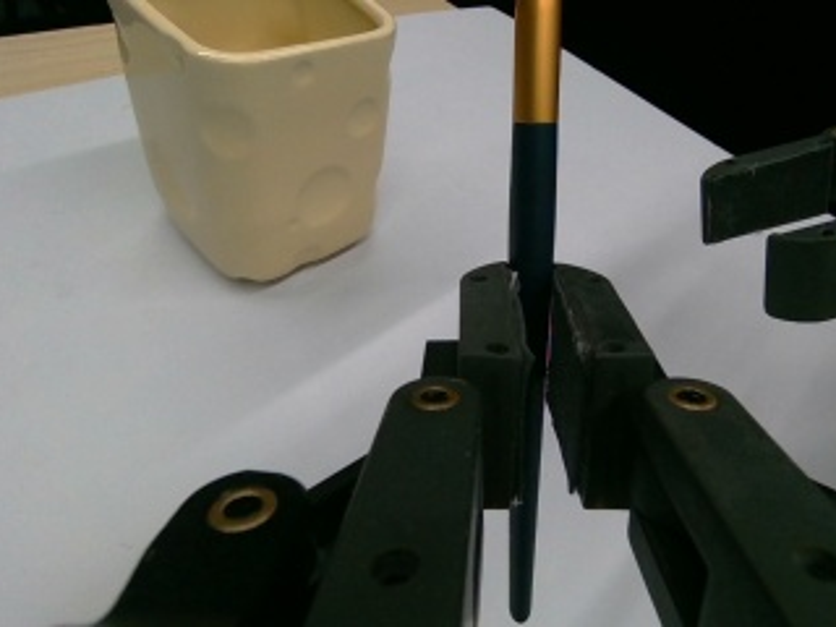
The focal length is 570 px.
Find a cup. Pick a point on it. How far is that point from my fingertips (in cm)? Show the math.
Where the fingertips would meet: at (544, 323), depth ≈ 11.2 cm
Cup: at (257, 74), depth ≈ 17.9 cm
Forward = object depth - fingertip depth = 17.9 - 11.2 = 6.7 cm
Right of the fingertips ≈ -8.5 cm
Down from the fingertips ≈ -7.8 cm
Total distance = √(forward² + right² + down²) = √(6.7² + (-8.5)² + (-7.8)²) = 13.3 cm
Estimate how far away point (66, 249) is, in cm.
24.5
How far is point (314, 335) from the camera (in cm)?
24.8
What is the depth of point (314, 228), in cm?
24.6
